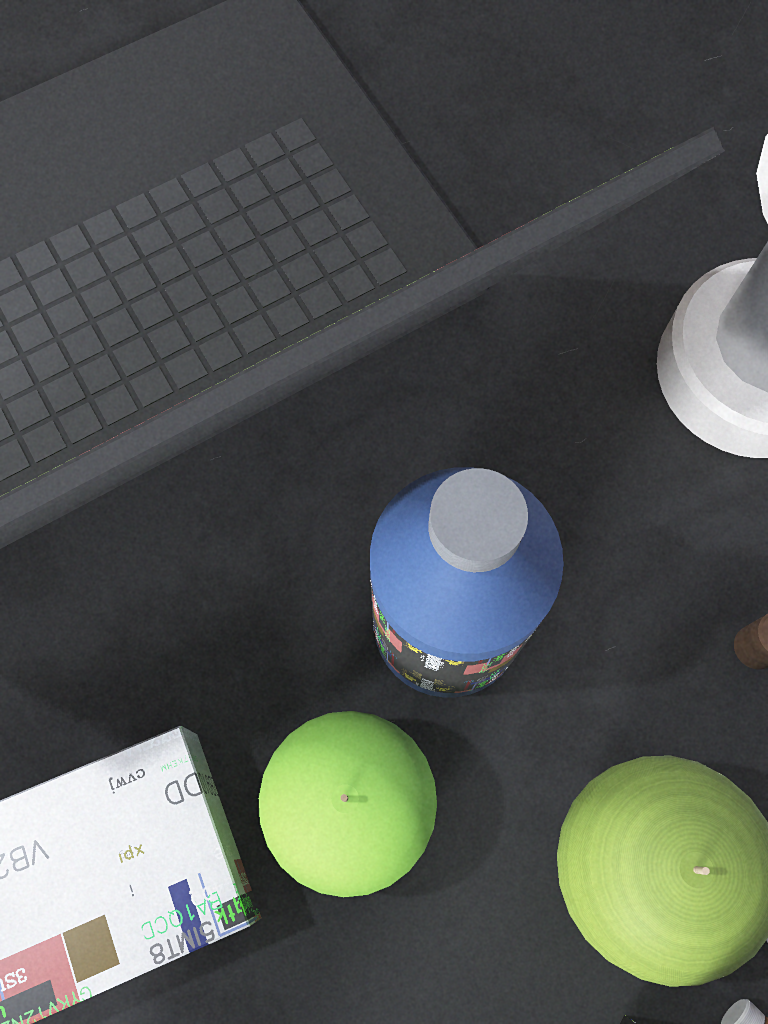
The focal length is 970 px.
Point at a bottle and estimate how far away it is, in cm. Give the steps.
Location: (461, 578)
Endpoints: (371, 582), (560, 582)
Size in pixels = 560 - 371 = 189 px
Actual size ≈ 6.6 cm
Depth = focal length × actual size / size in pixels = 970 × 6.6 / 189 = 33.9 cm
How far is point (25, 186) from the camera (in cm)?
51.0
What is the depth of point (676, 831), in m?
0.346
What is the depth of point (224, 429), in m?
0.475
